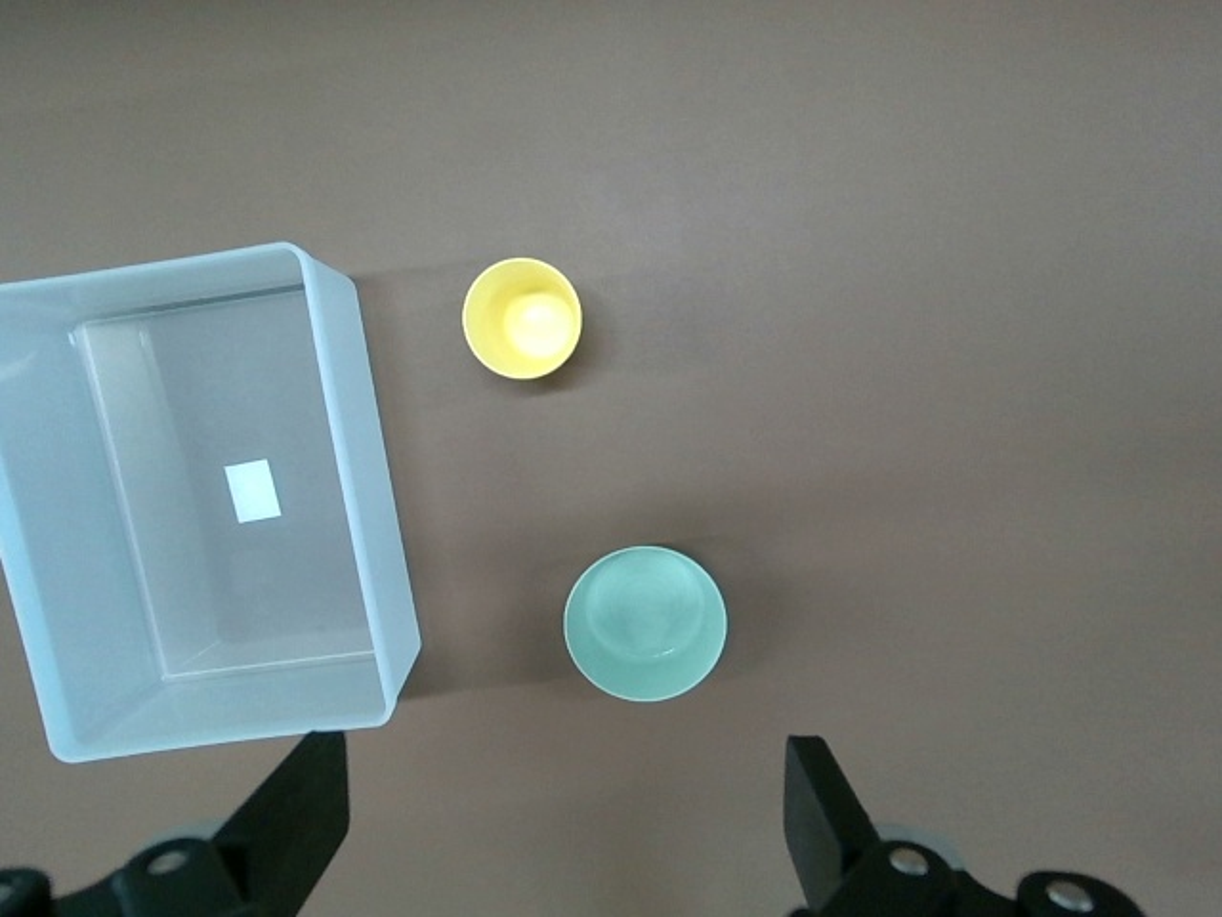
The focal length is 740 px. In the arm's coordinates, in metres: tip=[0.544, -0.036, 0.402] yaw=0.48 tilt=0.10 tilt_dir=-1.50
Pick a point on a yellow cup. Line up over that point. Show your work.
Yellow cup: pixel (524, 306)
Where the gripper would land: (624, 453)
Error right in the picture ≈ -0.072 m
Error up in the picture ≈ 0.112 m
Picture right, in the arm's axes = (cos(yaw), sin(yaw)) = (cos(0.48), sin(0.48)) = (0.887, 0.462)
Picture up, in the arm's axes = (-sin(yaw), cos(yaw)) = (-0.462, 0.887)
Move = error right × picture right + error up × picture up = -0.072 × (0.887, 0.462) + 0.112 × (-0.462, 0.887) = (-0.116, 0.066) m
Goal = tip + move = (0.544, -0.036) + (-0.116, 0.066) = (0.428, 0.030) m
Distance to move = √((-0.116)² + 0.066²) = 0.133 m
Lined up before the move (within 0.02 m)? 0.133 ≥ 0.02, so no
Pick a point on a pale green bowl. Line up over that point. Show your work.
Pale green bowl: pixel (646, 610)
Where the gripper would land: (624, 453)
Error right in the picture ≈ 0.015 m
Error up in the picture ≈ -0.127 m
Picture right, in the arm's axes = (cos(yaw), sin(yaw)) = (cos(0.48), sin(0.48)) = (0.887, 0.462)
Picture up, in the arm's axes = (-sin(yaw), cos(yaw)) = (-0.462, 0.887)
Move = error right × picture right + error up × picture up = 0.015 × (0.887, 0.462) + (-0.127) × (-0.462, 0.887) = (0.072, -0.106) m
Goal = tip + move = (0.544, -0.036) + (0.072, -0.106) = (0.616, -0.142) m
Distance to move = √(0.072² + (-0.106)²) = 0.128 m
Lined up before the move (within 0.02 m)? 0.128 ≥ 0.02, so no
